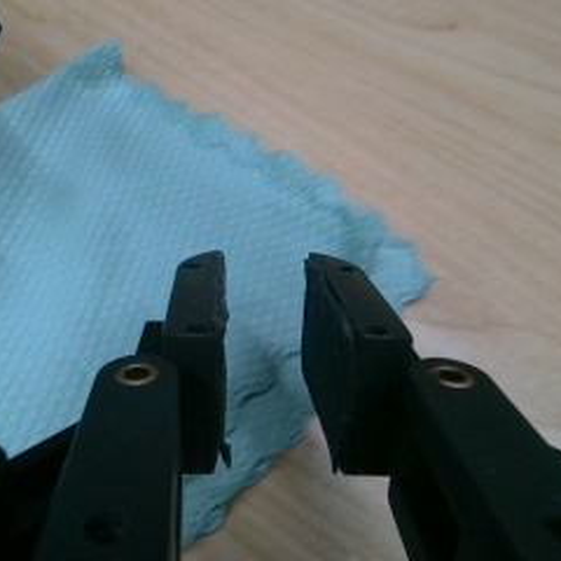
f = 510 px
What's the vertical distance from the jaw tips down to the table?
1.9 cm
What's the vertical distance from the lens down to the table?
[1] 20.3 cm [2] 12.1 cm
2
